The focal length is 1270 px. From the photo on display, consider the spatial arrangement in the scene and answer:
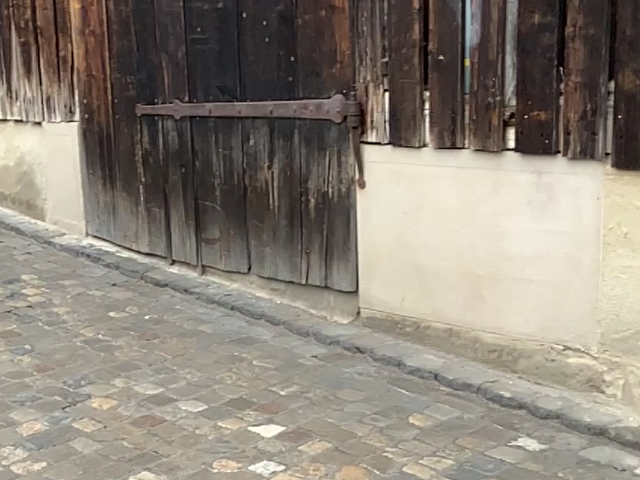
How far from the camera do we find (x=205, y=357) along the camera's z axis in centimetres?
435

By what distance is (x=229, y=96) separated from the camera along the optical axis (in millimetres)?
4891

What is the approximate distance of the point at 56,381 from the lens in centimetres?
409

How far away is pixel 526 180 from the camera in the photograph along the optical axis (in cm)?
394

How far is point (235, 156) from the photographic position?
4920 millimetres

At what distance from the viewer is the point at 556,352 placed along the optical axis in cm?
396

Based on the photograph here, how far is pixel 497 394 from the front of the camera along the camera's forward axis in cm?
407

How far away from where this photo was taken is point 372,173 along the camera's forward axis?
4396 mm

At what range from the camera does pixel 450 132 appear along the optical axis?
412 centimetres
